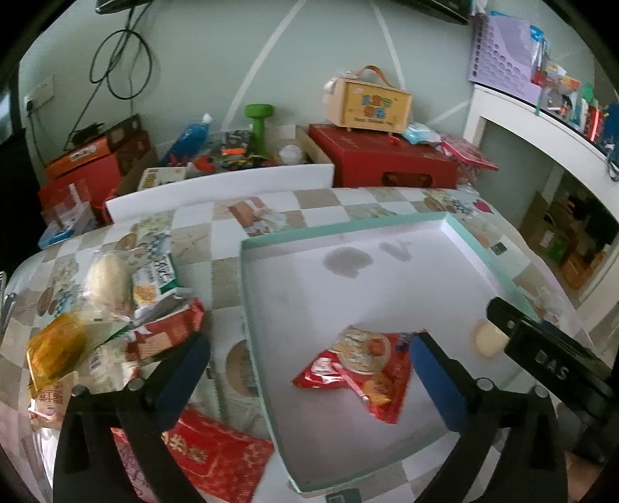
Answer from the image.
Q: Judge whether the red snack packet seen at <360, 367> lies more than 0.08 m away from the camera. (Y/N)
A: Y
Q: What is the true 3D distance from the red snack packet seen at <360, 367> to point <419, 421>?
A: 0.087 m
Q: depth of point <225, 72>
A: 0.422 m
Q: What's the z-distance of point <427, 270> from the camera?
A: 0.259 m
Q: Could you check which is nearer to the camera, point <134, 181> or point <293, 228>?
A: point <293, 228>
